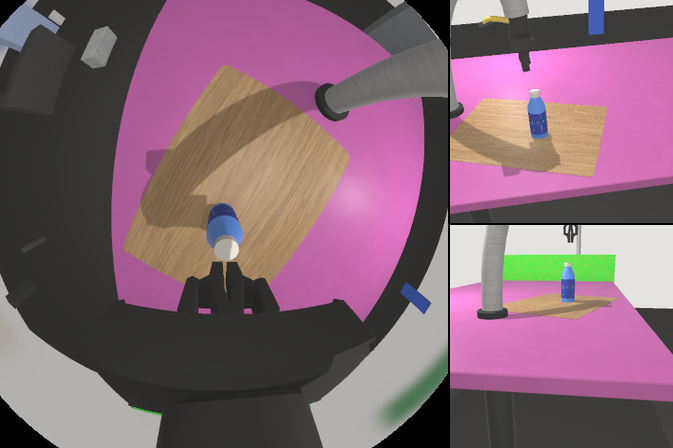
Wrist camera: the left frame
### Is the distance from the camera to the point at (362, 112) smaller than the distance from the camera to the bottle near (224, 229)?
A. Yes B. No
B. No

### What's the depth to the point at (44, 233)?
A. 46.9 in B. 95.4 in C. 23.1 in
A. 46.9 in

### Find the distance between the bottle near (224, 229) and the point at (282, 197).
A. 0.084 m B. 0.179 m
B. 0.179 m

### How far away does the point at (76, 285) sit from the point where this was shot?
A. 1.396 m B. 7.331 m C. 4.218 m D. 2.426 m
A. 1.396 m

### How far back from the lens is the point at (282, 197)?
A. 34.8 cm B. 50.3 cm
A. 34.8 cm

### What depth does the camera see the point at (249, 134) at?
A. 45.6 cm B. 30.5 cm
B. 30.5 cm

